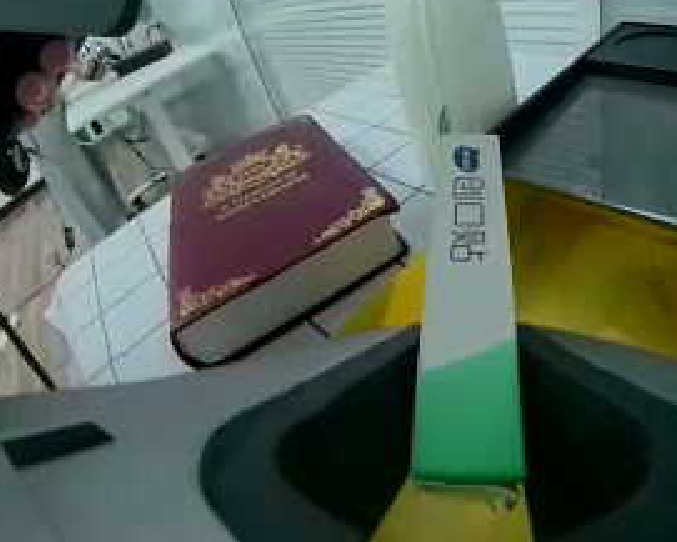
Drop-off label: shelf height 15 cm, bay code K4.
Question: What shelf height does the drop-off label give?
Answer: The label gives a shelf height of 15 cm.

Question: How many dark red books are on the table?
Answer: Just one.

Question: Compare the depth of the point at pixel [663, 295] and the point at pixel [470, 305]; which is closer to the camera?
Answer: The point at pixel [470, 305]

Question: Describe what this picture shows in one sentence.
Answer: A gripper holds a slim white and green box above a white table with a grid pattern, where a thick dark red book with gold decoration lies near a yellow item and a black-framed object.

